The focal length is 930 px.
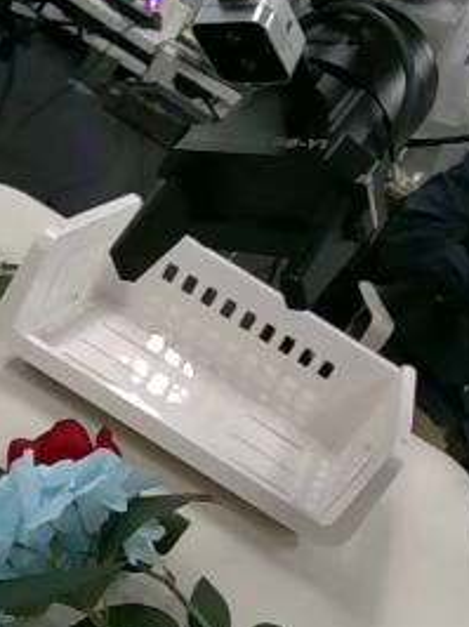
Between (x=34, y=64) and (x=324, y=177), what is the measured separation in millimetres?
4934

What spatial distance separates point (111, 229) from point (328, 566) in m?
0.402

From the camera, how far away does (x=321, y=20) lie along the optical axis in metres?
0.522

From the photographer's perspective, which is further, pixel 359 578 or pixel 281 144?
pixel 359 578

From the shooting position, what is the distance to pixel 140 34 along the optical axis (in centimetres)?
337.4

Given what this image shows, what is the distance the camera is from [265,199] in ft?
1.623

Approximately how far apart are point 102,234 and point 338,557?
1.264 ft

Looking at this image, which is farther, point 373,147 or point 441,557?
point 441,557

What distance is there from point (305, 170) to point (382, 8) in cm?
10.7

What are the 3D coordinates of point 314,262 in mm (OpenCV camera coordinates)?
(42, -26, 503)

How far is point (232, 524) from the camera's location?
2.547 feet

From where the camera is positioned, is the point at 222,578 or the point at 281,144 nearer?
the point at 281,144

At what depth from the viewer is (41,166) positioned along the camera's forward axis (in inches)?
148.13

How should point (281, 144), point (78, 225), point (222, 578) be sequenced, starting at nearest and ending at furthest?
point (281, 144) → point (222, 578) → point (78, 225)

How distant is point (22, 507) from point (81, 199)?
127.46 inches

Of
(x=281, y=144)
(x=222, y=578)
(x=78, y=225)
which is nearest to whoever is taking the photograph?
(x=281, y=144)

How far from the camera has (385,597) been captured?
0.802 meters

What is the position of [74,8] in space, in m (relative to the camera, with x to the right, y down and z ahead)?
(-0.575, -1.082, 3.397)

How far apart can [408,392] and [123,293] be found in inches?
13.06

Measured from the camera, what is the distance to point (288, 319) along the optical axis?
101.5cm

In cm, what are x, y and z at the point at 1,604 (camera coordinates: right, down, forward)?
(-12.4, 15.5, 47.2)

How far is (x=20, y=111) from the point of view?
4254 millimetres

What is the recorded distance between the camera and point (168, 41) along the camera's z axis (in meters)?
3.387
